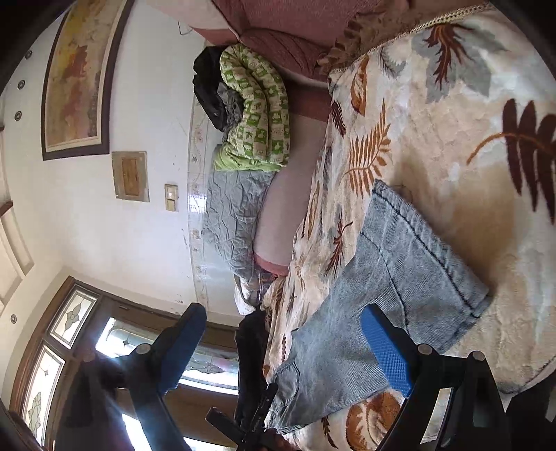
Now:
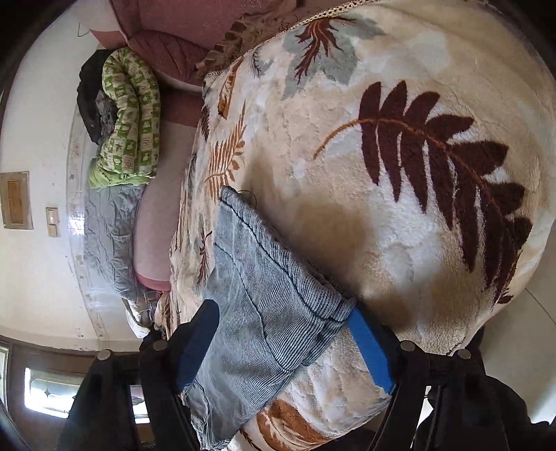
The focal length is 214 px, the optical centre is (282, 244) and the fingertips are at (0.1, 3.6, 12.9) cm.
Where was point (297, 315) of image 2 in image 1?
[446, 305]
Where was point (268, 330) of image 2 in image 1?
[410, 318]
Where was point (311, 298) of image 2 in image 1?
[465, 287]
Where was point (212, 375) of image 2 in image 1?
[320, 360]
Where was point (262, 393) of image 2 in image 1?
[379, 381]
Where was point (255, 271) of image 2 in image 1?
[406, 262]
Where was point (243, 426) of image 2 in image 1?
[329, 415]
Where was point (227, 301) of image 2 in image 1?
[364, 290]
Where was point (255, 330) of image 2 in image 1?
[395, 318]
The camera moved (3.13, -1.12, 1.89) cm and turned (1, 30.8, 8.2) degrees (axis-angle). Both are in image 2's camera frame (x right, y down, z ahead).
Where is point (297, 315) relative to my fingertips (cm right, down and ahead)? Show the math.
In image 1: (446, 305)
Lens distortion: too large to triangulate
Estimated depth ≈ 11.1 cm
Right of the camera ≈ 0.9 cm
Down from the camera ≈ 3.8 cm
Offset = (right, down, depth) − fingertips = (0.9, 3.8, 11.1) − (0.1, 3.6, 12.9) = (0.8, 0.2, -1.8) cm
If I closed now, would that point be between the fingertips? yes
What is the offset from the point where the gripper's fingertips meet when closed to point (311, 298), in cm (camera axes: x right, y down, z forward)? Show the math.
In image 1: (465, 287)
Lens distortion: significant, but it mostly cancels in the depth
Without the rotation = (465, 287) rotated by (-1, -30.8, -8.2) degrees = (322, 267)
Parallax in y = 267 − 298 = -31 px
Pixels from centre = 267 − 244 = 23 px
Depth = (focal length × move down − pixels from centre × move ahead) ÷ parallax = (214 × (-1.12) − 23 × 1.89) ÷ (-31) = (-239.68 − 43.47) ÷ (-31) = -283.15 ÷ (-31) = 9.1 cm
Right of the camera = (x − centre x) × depth ÷ focal length = (311 − 282) × 9.1 ÷ 214 = 1.2 cm
Down from the camera = (y − centre y) × depth ÷ focal length = (298 − 244) × 9.1 ÷ 214 = 2.3 cm
Offset = (right, down, depth) − fingertips = (1.2, 2.3, 9.1) − (0.1, 3.6, 12.9) = (1.1, -1.3, -3.8) cm
If I closed now, would that point be between the fingertips? no
